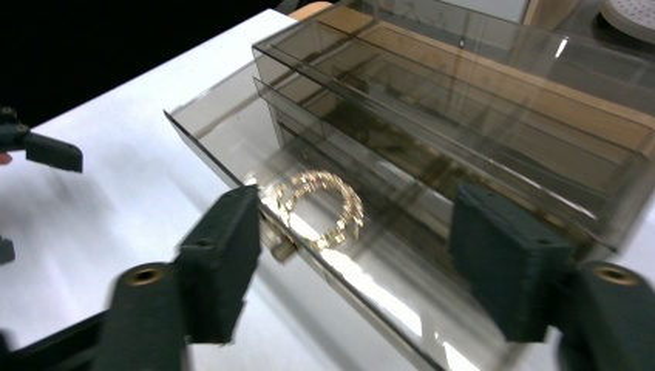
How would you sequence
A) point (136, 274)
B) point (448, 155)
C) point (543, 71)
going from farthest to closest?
point (543, 71) > point (448, 155) > point (136, 274)

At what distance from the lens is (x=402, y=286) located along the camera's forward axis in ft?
0.745

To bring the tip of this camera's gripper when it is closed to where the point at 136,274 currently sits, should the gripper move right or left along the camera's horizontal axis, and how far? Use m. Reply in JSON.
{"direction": "left", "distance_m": 0.046}

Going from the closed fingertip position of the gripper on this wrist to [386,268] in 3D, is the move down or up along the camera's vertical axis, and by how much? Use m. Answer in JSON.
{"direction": "down", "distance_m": 0.052}

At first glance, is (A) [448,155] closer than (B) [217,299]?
No

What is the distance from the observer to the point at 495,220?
7.9 cm

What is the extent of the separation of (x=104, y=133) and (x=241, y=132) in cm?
20.3

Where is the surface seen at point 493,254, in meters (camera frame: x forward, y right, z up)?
(0.079, 0.039, -0.016)

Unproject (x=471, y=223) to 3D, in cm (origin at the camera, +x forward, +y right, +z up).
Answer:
(8.7, 3.8, -1.0)

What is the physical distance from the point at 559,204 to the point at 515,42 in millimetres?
147

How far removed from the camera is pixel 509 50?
0.232 meters

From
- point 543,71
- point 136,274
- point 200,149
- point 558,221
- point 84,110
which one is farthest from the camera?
point 84,110

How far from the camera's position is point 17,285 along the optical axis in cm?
25.8

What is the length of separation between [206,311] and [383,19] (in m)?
0.280

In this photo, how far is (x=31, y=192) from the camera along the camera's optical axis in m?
0.319

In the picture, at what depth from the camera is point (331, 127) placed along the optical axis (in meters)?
0.206

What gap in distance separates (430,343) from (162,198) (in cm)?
24.4

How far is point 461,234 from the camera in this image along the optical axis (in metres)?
0.092

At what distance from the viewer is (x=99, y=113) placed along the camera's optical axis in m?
0.386

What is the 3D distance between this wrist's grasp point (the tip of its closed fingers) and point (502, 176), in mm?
74

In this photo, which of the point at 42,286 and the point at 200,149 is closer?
the point at 200,149

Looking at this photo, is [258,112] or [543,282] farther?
[258,112]

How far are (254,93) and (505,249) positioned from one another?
0.220m

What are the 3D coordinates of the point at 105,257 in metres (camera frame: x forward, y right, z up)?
(0.266, -0.176, -0.058)

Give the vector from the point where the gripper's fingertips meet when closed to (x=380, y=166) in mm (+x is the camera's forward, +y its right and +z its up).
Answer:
(80, 22, 17)

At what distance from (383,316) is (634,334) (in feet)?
0.267

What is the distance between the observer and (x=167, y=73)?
425 mm
